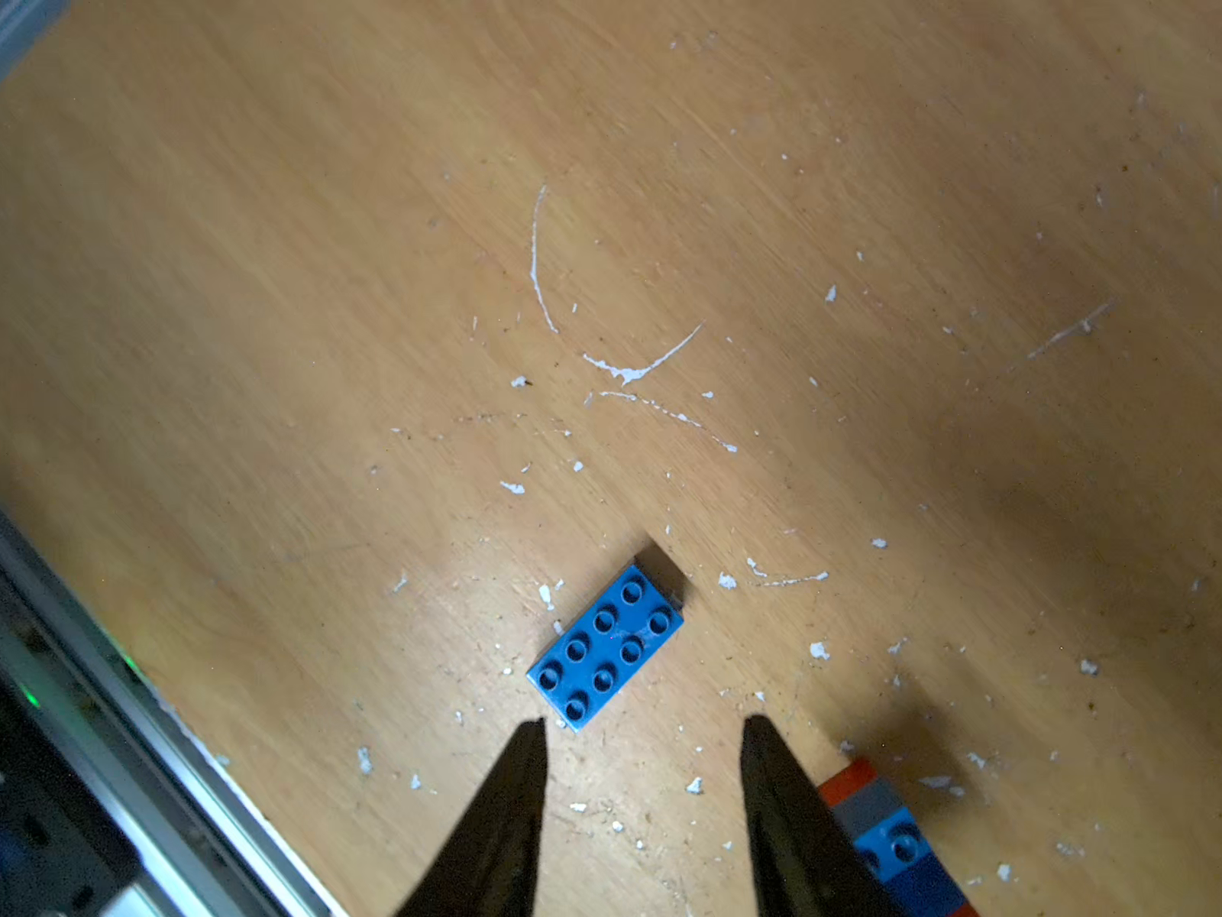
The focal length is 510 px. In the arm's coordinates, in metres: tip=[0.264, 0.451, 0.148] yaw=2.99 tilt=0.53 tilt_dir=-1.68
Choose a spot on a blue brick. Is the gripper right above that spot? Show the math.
Blue brick: pixel (618, 635)
Spot straight below the gripper: (639, 605)
Offset right in the picture ≈ -0.008 m
Offset up in the picture ≈ -0.012 m
Picture right, in the arm's axes = (cos(yaw), sin(yaw)) = (cos(2.99), sin(2.99)) = (-0.989, 0.151)
Picture up, in the arm's axes = (-sin(yaw), cos(yaw)) = (-0.151, -0.989)
Move = offset right × picture right + offset up × picture up = -0.008 × (-0.989, 0.151) + (-0.012) × (-0.151, -0.989) = (0.010, 0.011) m
Goal = tip + move = (0.264, 0.451) + (0.010, 0.011) = (0.274, 0.462) m
Distance to move = √(0.010² + 0.011²) = 0.015 m
Lined up (within 0.02 m)? 0.015 < 0.02, so yes
